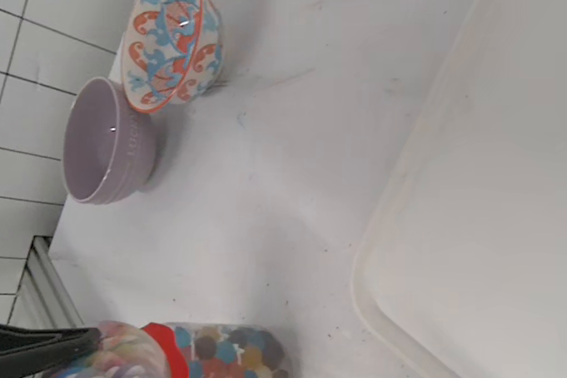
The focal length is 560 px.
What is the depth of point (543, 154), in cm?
29.2
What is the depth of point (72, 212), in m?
0.69
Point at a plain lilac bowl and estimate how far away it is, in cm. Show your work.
Pixel: (119, 141)
Opposite edges: (109, 80), (109, 202)
Size in pixels = 202 - 80 = 122 px
Actual size ≈ 11.1 cm
Depth = focal length * actual size / size in pixels = 560 * 11.1 / 122 = 51.0 cm
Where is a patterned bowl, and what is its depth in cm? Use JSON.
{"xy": [175, 27], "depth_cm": 52.1}
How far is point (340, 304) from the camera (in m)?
0.39
